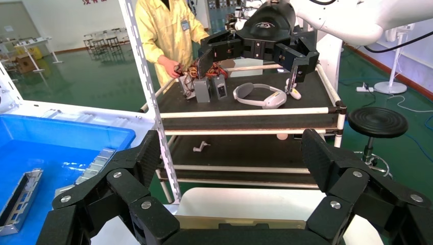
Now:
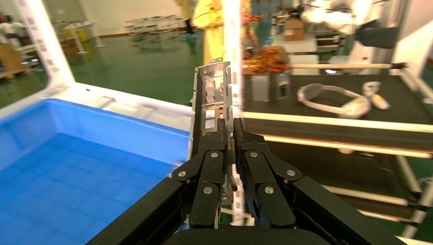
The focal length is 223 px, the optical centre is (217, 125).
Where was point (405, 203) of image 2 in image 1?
hidden
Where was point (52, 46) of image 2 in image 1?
[1, 73]
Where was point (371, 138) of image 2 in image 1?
[285, 123]
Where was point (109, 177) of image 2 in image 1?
[53, 163]
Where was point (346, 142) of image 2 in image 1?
[268, 128]
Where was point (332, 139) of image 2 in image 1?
[257, 127]
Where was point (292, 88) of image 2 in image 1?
[230, 89]
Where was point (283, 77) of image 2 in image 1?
[219, 80]
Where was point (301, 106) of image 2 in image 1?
[236, 103]
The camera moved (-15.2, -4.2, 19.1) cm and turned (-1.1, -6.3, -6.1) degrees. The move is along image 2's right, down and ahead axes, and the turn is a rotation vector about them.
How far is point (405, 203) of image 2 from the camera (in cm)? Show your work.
Same point in image 1: hidden, so can't triangulate
Estimated depth: about 100.4 cm
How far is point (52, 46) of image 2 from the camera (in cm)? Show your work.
Same point in image 1: (1, 73)
Lens distortion: small
Without the rotation = (1, 73) rotated by (1.1, 6.3, 6.1) degrees = (49, 54)
Disparity in y = 54 - 46 = 8 px, too small to triangulate
Estimated depth: about 52.7 cm
